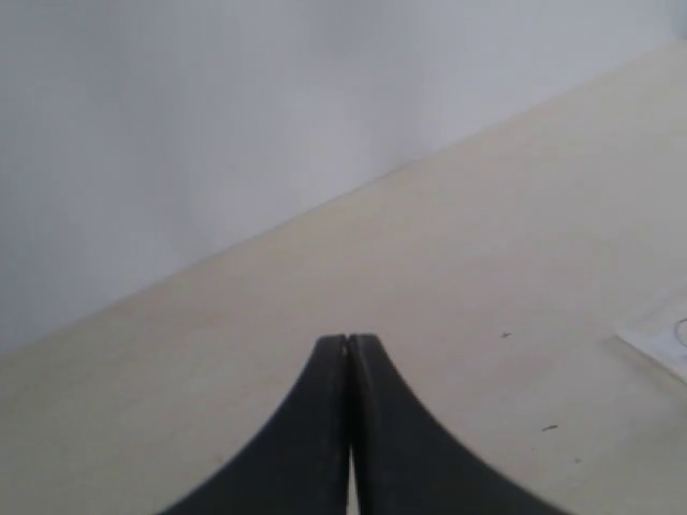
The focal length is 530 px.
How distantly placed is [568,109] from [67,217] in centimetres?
76.0

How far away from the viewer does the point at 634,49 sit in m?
0.940

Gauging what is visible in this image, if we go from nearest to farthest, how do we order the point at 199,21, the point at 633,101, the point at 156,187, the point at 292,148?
the point at 199,21, the point at 156,187, the point at 292,148, the point at 633,101

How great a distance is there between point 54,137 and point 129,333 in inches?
10.14

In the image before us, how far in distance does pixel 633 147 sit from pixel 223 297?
23.18 inches

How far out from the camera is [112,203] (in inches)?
26.76

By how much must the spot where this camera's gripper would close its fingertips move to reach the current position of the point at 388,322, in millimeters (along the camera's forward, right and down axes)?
(458, 50, 66)

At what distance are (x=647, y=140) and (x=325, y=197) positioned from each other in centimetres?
45.6

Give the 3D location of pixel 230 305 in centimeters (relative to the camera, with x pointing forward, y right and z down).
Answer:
(68.0, -14.3, 9.3)

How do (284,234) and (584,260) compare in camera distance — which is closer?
(584,260)

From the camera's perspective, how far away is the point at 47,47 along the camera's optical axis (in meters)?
0.577

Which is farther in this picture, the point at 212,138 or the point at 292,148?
the point at 292,148

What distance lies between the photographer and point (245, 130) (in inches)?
27.87

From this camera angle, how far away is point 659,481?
14.73 inches

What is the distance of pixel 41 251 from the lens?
67.1 centimetres

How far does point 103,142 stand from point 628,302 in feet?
1.980

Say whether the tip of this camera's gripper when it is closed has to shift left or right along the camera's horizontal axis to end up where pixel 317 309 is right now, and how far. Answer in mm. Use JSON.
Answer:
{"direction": "left", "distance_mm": 30}

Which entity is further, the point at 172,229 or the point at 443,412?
the point at 172,229

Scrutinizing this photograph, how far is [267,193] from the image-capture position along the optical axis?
76.3cm

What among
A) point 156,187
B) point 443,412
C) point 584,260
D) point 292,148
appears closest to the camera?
point 443,412

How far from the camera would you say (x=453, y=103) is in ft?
2.717

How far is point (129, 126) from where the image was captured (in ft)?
2.121

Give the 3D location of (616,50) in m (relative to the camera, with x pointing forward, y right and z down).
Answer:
(0.923, 0.476, -0.315)

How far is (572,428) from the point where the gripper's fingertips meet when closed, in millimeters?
376

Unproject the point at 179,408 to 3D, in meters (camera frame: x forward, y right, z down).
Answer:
(0.560, -0.170, 0.184)

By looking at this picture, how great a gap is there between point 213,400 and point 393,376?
0.504 metres

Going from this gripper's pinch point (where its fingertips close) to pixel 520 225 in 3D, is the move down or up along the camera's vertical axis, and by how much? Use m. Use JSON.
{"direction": "up", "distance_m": 0.041}
